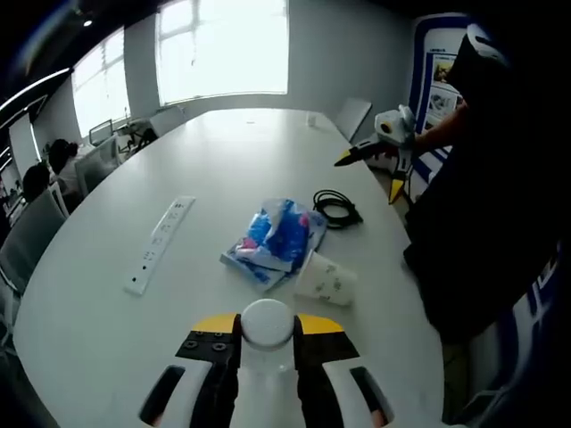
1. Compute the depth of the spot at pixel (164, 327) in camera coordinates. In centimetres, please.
Around 24.1 centimetres.
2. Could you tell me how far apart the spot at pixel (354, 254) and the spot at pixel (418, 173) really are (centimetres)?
I get 227.2 centimetres.
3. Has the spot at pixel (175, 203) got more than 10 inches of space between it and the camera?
Yes
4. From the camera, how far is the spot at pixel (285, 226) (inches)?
Looks like 13.8 inches.
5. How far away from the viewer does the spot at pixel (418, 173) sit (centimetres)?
It's 181.8 centimetres away.
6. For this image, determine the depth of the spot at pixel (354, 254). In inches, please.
13.5 inches or so.
